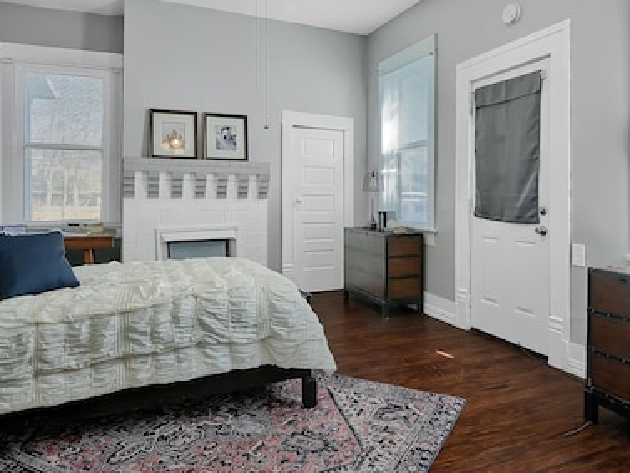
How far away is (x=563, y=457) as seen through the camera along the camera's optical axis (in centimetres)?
213

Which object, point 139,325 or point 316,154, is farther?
point 316,154

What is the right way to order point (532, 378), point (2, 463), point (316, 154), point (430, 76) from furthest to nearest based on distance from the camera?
1. point (316, 154)
2. point (430, 76)
3. point (532, 378)
4. point (2, 463)

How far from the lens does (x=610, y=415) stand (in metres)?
2.52

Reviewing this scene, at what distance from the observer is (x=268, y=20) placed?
5.04m

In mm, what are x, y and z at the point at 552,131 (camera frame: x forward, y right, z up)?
(3132, 1558, 692)

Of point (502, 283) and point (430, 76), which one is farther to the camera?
point (430, 76)

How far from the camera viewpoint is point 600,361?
237 centimetres

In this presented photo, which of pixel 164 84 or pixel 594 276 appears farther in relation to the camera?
pixel 164 84

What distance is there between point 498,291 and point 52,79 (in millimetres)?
4477

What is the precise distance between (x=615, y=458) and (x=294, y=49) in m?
4.49

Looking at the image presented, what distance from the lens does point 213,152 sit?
4.94 m

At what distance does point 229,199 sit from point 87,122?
1.55 m

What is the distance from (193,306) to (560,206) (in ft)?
7.58

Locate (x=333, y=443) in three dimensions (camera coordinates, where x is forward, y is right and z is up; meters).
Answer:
(2.27, 0.09, -0.91)

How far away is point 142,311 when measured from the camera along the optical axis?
2.31 metres

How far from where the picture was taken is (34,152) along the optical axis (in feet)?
15.7

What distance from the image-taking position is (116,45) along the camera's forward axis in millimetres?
4984

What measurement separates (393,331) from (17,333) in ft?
8.71

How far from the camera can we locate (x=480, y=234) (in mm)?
3924

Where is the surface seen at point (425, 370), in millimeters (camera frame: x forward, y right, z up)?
(3152, 701, -831)

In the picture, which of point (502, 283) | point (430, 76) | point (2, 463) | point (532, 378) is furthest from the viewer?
point (430, 76)

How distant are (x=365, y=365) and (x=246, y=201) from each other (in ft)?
7.84
